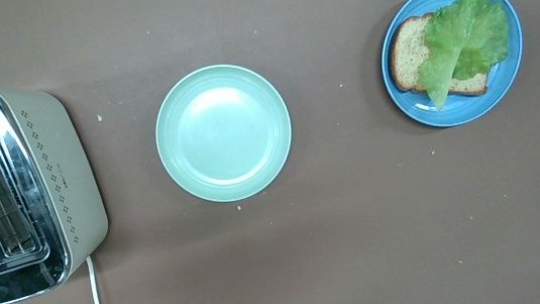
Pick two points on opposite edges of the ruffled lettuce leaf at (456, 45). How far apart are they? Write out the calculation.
True size ≈ 13.8 cm
Edge pixels: (419, 75), (503, 9)
Size in pixels = sqrt((503 - 419)^2 + (75 - 9)^2) = 107 px
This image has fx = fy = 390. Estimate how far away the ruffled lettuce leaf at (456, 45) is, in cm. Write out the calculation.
Depth = focal length * true size / size in pixels = 390 * 13.8 / 107 = 50.3 cm
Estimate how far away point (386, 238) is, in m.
0.633
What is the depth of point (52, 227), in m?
0.444
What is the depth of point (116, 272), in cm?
64.5
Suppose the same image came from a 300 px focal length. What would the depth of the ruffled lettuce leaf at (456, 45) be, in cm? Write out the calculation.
Depth = focal length * true size / size in pixels = 300 * 13.8 / 107 = 38.7 cm
